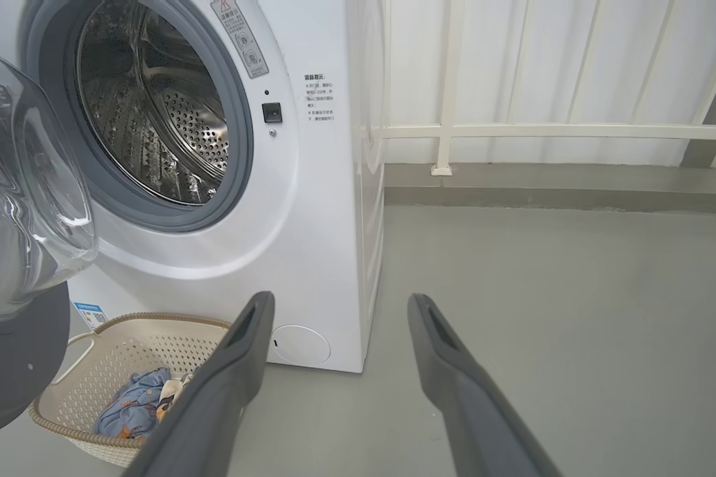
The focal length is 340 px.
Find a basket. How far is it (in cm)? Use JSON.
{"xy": [144, 344], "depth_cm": 62.1}
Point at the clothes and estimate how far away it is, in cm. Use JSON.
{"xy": [128, 416], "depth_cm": 50.1}
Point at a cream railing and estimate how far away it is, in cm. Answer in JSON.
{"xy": [578, 130], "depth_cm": 100.2}
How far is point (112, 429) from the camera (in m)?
0.491
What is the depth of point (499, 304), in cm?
73.3
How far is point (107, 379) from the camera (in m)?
0.579
